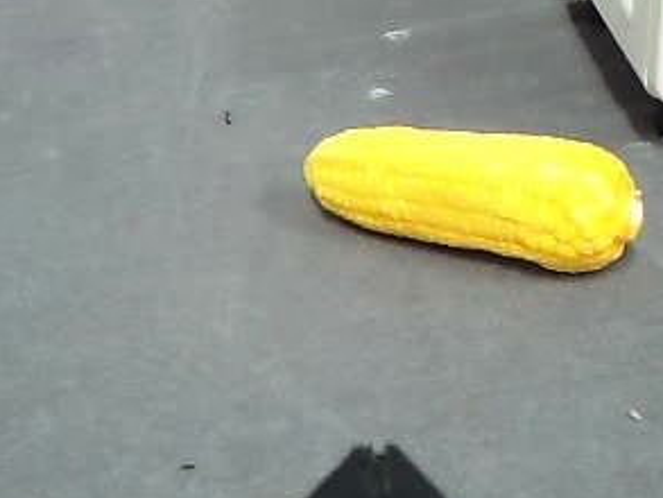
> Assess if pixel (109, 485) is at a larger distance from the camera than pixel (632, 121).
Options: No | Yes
No
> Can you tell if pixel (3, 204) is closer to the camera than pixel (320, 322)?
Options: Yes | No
No
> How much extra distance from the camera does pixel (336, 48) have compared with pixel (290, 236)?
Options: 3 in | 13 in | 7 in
7 in
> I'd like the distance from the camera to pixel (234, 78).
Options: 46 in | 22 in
22 in
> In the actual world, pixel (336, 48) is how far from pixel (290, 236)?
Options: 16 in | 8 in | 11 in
8 in
